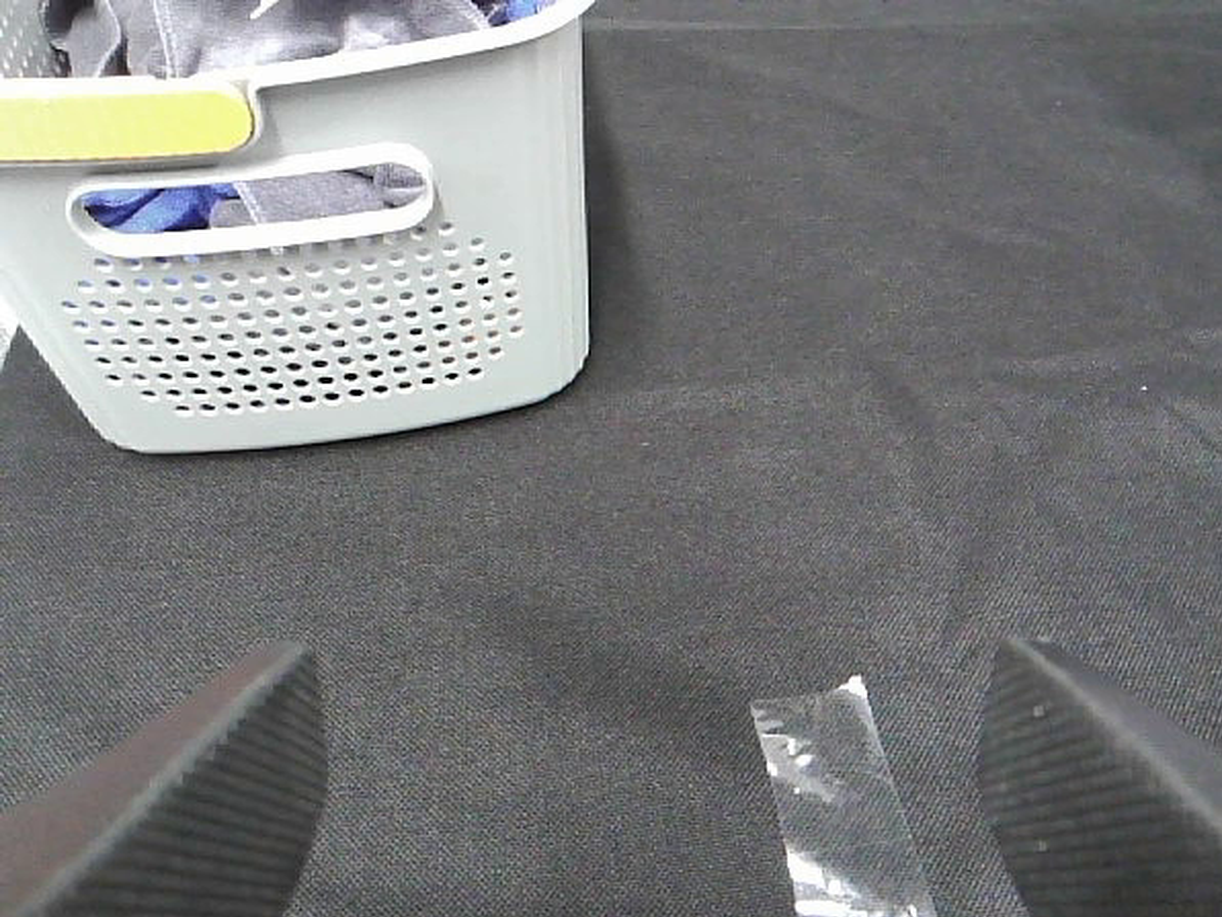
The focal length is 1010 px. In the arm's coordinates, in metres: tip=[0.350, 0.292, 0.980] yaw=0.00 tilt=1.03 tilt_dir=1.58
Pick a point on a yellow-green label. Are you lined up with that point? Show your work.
Yellow-green label: pixel (124, 124)
Spot straight below the gripper: below the picture
Gap right in the picture ≈ -0.160 m
Gap up in the picture ≈ 0.222 m
Picture right, in the arm's axes = (cos(yaw), sin(yaw)) = (cos(0.00), sin(0.00)) = (1.000, 0.000)
Picture up, in the arm's axes = (-sin(yaw), cos(yaw)) = (0.000, 1.000)
Move = gap right · picture right + gap up · picture up = -0.160 · (1.000, 0.000) + 0.222 · (0.000, 1.000) = (-0.160, 0.222) m
Target = tip + move = (0.350, 0.292) + (-0.160, 0.222) = (0.190, 0.514) m
Distance to move = √((-0.160)² + 0.222²) = 0.274 m
Lined up (within 0.02 m)? 0.274 ≥ 0.02, so no
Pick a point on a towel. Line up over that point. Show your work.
Towel: pixel (290, 31)
Spot straight below the gripper: below the picture
Gap right in the picture ≈ -0.164 m
Gap up in the picture ≈ 0.391 m
Picture right, in the arm's axes = (cos(yaw), sin(yaw)) = (cos(0.00), sin(0.00)) = (1.000, 0.000)
Picture up, in the arm's axes = (-sin(yaw), cos(yaw)) = (0.000, 1.000)
Move = gap right · picture right + gap up · picture up = -0.164 · (1.000, 0.000) + 0.391 · (0.000, 1.000) = (-0.164, 0.391) m
Target = tip + move = (0.350, 0.292) + (-0.164, 0.391) = (0.186, 0.683) m
Distance to move = √((-0.164)² + 0.391²) = 0.424 m
Lined up before moving (within 0.02 m)? 0.424 ≥ 0.02, so no
